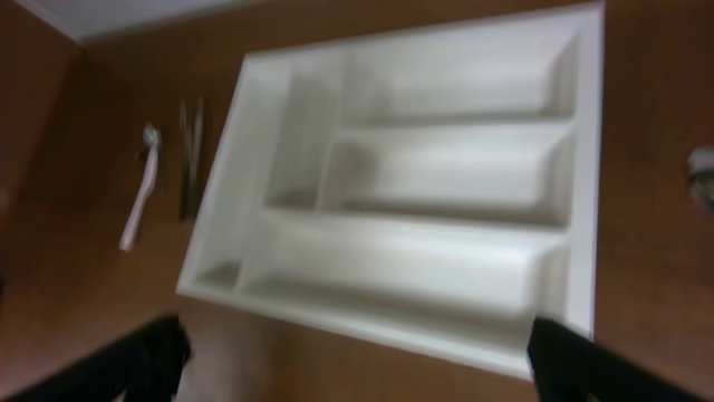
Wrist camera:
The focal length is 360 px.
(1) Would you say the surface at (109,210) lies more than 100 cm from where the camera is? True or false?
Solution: False
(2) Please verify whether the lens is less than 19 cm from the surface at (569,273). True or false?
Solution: False
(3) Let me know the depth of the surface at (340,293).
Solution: 40.9 cm
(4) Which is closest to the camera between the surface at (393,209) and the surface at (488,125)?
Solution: The surface at (488,125)
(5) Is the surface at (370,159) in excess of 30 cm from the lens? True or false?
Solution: True
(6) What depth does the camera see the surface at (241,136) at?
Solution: 50.6 cm
